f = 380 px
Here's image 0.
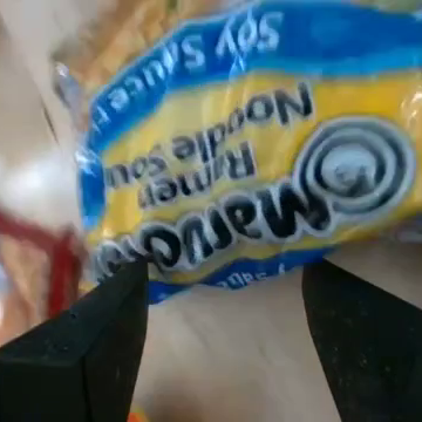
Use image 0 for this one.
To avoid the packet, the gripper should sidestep left.
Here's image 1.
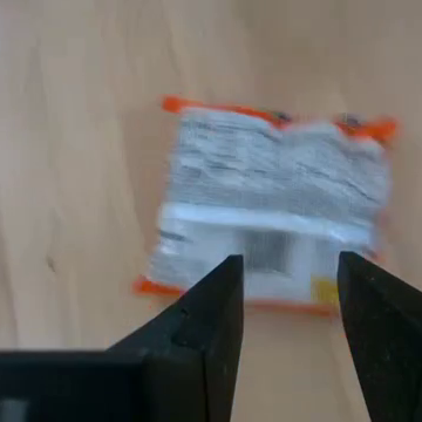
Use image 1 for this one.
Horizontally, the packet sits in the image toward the right.
